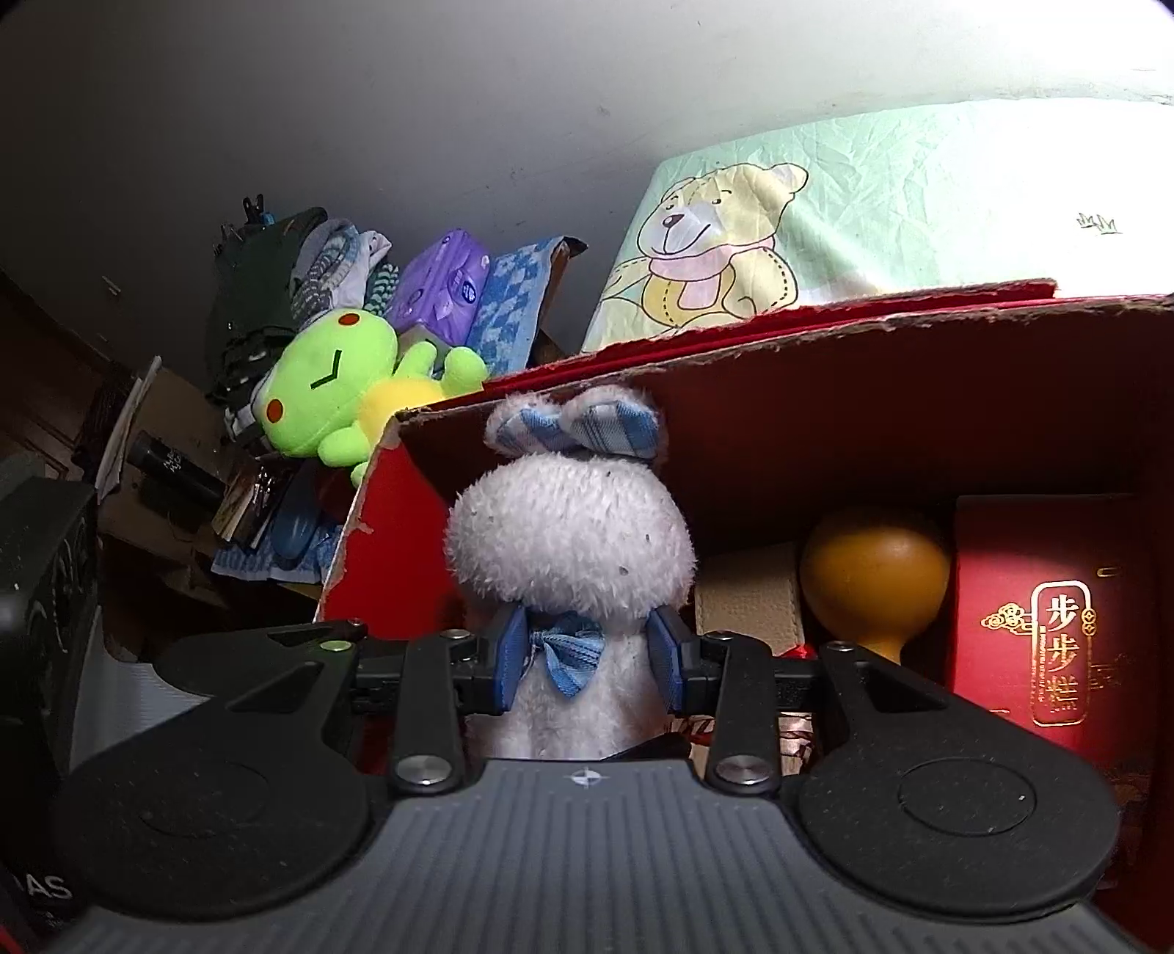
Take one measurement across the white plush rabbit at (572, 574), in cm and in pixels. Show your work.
Real span ≈ 6.4 cm
Edges: (462, 588), (694, 560)
Apparent span = √((694 − 462)² + (588 − 560)²) = 234 px
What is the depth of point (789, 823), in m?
0.047
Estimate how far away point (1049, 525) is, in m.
0.136
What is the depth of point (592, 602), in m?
0.131
